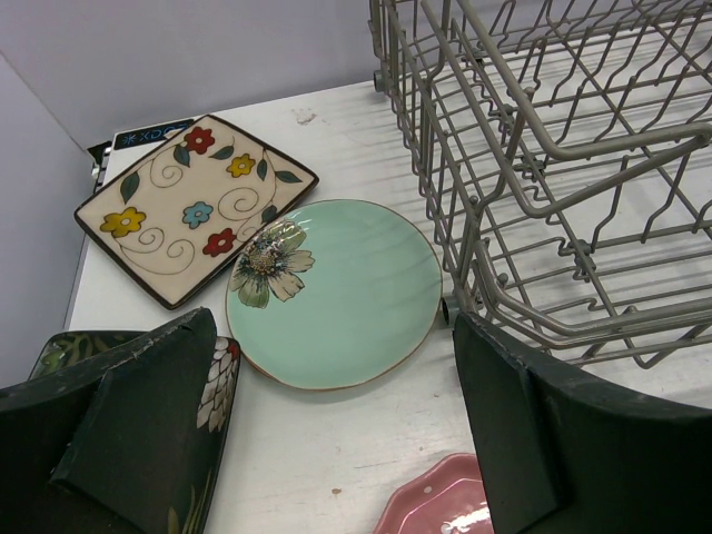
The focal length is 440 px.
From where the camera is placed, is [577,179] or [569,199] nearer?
[569,199]

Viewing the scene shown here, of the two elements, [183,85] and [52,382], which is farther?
[183,85]

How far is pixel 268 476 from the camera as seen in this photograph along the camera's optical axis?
335mm

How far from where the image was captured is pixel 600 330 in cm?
21.5

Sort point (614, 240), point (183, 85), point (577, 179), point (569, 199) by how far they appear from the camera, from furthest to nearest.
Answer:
1. point (183, 85)
2. point (577, 179)
3. point (614, 240)
4. point (569, 199)

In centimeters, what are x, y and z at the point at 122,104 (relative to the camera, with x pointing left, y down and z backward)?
(29.7, -22.1, -57.1)

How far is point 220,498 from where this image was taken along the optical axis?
33.1cm

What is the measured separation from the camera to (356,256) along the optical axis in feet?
1.409

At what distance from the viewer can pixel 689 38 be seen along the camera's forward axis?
1.644 feet

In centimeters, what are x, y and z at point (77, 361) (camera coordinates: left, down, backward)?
(23.7, 7.9, -38.0)

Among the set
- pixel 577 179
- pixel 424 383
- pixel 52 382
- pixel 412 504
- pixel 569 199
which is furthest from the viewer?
pixel 577 179

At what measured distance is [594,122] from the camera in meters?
0.483

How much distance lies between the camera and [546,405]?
7.9 centimetres

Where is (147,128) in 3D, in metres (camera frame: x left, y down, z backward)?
(0.275, -0.196, -0.595)

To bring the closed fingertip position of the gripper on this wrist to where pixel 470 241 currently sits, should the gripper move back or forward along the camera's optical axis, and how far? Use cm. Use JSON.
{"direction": "forward", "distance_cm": 11.9}

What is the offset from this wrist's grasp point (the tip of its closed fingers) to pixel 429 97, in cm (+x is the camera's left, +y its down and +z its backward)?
(-6.4, -14.1, -16.1)

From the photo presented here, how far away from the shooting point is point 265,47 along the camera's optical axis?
53.9cm

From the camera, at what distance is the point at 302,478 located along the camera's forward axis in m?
0.331

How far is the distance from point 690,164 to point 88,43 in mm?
670

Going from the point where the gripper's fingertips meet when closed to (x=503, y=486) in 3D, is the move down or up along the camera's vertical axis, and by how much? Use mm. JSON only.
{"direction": "down", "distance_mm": 34}

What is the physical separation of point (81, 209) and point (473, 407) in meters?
0.523

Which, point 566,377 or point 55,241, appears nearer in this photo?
point 566,377

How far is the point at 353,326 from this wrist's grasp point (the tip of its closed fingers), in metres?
0.242

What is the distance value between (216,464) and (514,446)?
29.7 centimetres

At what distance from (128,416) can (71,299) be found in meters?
0.447

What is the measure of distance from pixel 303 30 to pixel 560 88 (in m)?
0.317

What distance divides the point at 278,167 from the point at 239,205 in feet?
0.212
